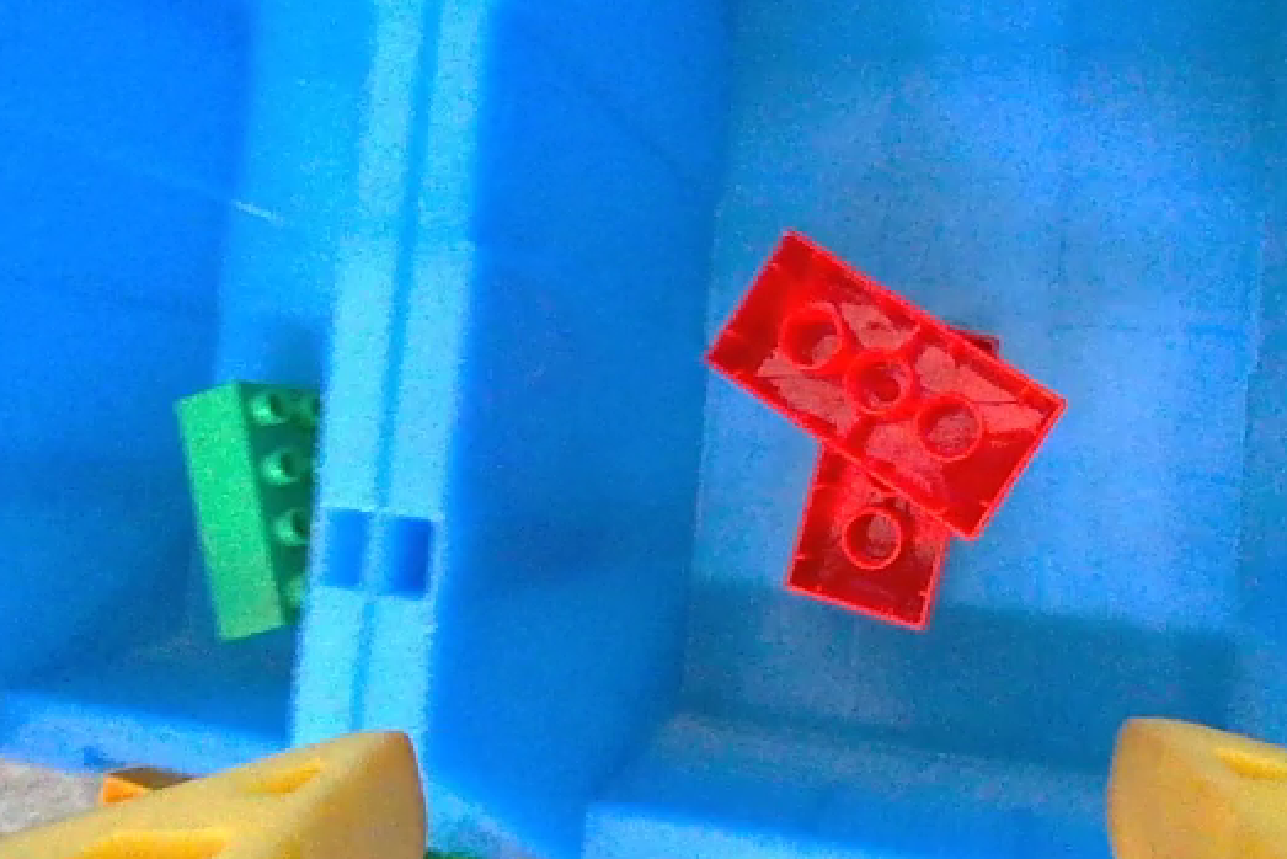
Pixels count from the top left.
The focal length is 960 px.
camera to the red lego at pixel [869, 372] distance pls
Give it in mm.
189
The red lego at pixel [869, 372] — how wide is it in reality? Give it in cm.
3.1
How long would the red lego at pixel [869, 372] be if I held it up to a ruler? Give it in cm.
6.3
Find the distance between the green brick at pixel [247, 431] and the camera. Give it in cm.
24.2
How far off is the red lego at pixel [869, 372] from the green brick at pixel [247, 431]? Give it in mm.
161
